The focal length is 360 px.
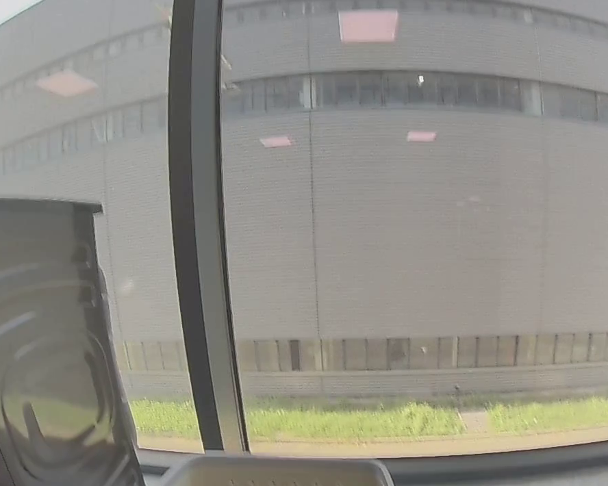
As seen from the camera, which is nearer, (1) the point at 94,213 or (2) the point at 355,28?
(1) the point at 94,213

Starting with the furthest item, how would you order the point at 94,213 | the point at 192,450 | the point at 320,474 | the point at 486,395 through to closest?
the point at 192,450 → the point at 486,395 → the point at 94,213 → the point at 320,474

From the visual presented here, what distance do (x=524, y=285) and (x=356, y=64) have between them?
73.0 centimetres

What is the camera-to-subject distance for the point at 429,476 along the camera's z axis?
85.6 cm

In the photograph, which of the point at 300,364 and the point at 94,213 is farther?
the point at 300,364

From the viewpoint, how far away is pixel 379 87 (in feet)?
2.895

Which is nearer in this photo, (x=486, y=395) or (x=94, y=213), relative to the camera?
(x=94, y=213)

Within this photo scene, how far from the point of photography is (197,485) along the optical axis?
54.6 cm

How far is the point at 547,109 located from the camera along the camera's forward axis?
0.828 metres

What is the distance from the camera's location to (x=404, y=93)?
876 mm

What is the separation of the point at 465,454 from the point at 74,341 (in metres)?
1.101

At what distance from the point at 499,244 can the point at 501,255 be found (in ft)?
0.104

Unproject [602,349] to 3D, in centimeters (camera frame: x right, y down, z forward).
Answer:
(90.3, 28.0, 82.0)

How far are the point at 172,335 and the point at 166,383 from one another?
0.539 feet

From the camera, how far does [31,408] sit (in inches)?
19.68

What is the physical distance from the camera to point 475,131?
859 mm

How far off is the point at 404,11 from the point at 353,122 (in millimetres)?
338

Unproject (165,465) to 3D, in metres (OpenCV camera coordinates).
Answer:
(-0.472, 0.689, 0.972)

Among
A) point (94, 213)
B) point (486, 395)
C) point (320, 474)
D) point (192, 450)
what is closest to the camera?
point (320, 474)

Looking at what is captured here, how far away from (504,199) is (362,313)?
1.585 feet

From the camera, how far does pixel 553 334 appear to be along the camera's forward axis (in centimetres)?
84.4

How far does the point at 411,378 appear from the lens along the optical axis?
35.61 inches

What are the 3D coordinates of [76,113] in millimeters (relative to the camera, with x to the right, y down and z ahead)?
(-727, -440, 1059)
